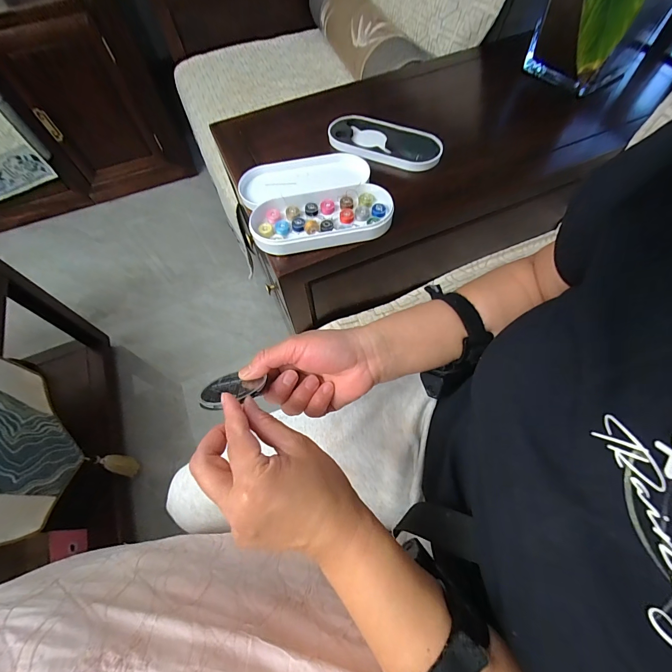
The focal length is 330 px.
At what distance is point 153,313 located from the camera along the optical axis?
3.554 feet

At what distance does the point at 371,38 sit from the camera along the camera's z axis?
30.39 inches

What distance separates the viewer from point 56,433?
0.635 metres

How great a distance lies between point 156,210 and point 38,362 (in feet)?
2.418

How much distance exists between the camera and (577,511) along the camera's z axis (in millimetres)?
179

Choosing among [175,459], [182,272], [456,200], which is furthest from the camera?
[182,272]

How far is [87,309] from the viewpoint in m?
1.087

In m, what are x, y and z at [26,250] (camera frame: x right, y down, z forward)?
(-1.118, -0.311, 1.206)

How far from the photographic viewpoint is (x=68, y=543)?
670 millimetres

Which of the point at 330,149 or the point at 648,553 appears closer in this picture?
the point at 648,553

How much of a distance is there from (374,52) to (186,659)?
101.5 cm

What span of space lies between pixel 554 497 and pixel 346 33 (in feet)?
3.786

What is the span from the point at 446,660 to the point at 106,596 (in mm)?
235

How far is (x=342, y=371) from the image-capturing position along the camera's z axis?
0.985 ft

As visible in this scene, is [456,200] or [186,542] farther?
[456,200]

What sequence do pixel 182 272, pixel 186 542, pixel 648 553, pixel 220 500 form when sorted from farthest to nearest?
pixel 182 272 → pixel 186 542 → pixel 220 500 → pixel 648 553

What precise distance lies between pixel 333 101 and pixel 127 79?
89.6 centimetres

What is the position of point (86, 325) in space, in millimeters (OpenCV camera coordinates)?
(-682, -29, 914)

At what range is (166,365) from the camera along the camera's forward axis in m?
1.039

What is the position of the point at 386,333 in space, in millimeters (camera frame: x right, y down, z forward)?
(47, -2, 306)

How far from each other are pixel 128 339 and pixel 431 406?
3.397ft

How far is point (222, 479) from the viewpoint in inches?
8.71
